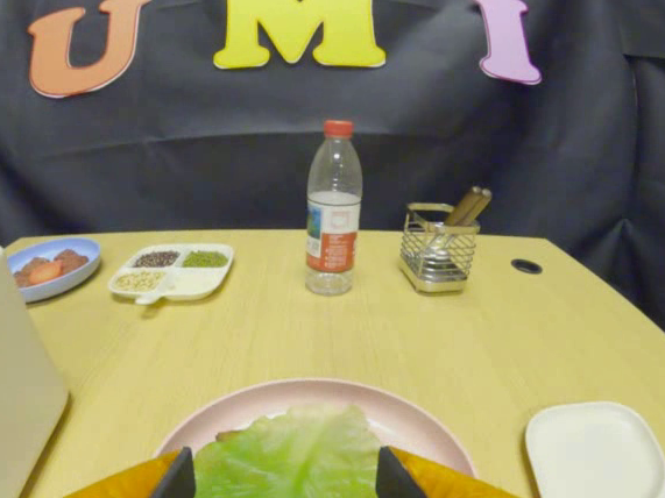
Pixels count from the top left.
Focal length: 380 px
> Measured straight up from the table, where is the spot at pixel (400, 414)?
Measured up from the table, the spot at pixel (400, 414) is at 0.025 metres.
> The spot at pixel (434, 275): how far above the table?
Relative to the table, the height of the spot at pixel (434, 275) is 0.032 metres.
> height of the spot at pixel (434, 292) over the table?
Relative to the table, the height of the spot at pixel (434, 292) is 0.000 metres.
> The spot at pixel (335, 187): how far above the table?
The spot at pixel (335, 187) is 0.155 metres above the table.
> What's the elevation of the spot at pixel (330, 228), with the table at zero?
Relative to the table, the height of the spot at pixel (330, 228) is 0.101 metres.
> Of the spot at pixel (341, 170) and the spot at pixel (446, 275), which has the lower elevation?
Of the spot at pixel (341, 170) and the spot at pixel (446, 275), the spot at pixel (446, 275) is lower.
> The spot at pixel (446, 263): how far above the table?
The spot at pixel (446, 263) is 0.052 metres above the table.
